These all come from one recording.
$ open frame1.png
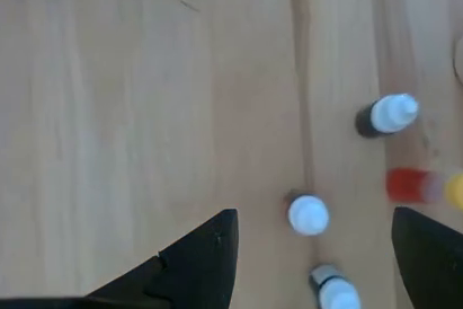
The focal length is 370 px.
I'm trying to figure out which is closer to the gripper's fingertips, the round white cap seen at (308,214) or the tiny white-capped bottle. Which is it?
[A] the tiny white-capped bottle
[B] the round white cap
B
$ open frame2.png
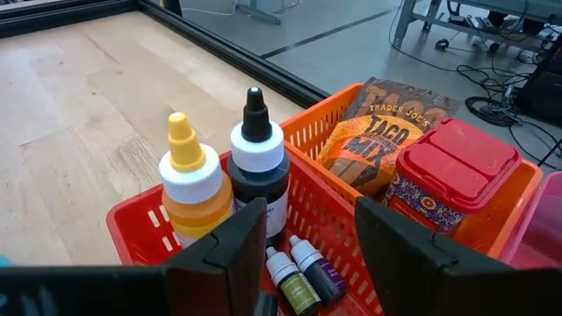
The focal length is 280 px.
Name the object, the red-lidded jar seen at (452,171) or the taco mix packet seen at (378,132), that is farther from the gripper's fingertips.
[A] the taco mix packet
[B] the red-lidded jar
A
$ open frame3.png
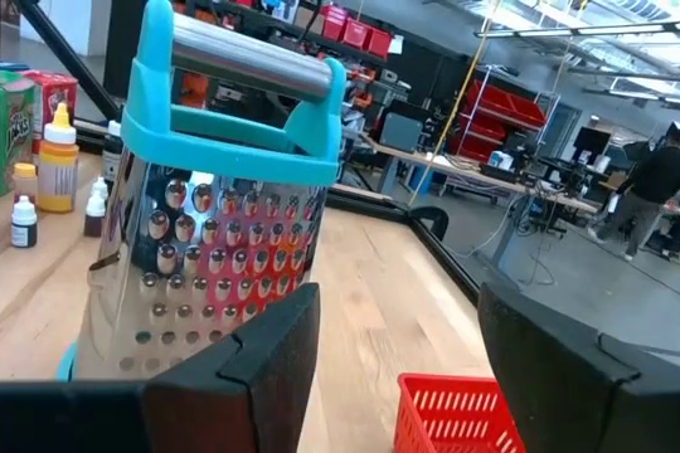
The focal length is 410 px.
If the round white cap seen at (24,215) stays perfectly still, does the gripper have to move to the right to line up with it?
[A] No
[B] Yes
A
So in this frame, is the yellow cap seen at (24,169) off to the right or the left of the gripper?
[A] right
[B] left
B
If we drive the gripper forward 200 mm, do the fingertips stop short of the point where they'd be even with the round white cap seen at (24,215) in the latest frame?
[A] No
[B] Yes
B
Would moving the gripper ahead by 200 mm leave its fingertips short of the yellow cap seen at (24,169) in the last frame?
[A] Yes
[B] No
A
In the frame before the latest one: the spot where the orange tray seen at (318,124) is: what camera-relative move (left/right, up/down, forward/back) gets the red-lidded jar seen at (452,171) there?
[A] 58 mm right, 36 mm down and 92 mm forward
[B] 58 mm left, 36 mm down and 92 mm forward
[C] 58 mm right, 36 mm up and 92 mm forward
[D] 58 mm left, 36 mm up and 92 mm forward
D
